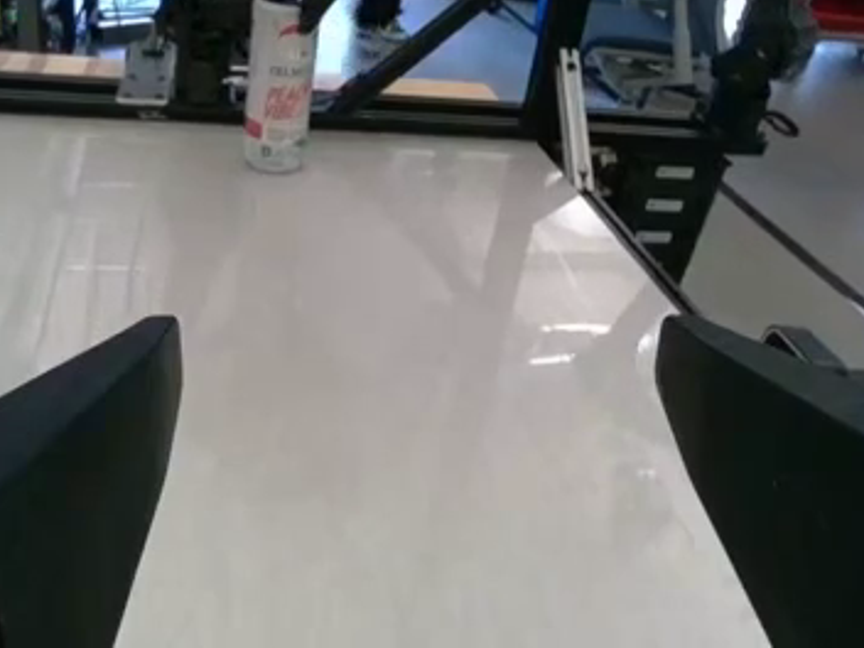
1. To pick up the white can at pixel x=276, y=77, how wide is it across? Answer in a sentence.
From the image, the width of the white can at pixel x=276, y=77 is estimated at 5.5 centimeters.
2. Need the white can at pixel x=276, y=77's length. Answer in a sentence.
End to end, the white can at pixel x=276, y=77 spans about 16.0 centimeters.
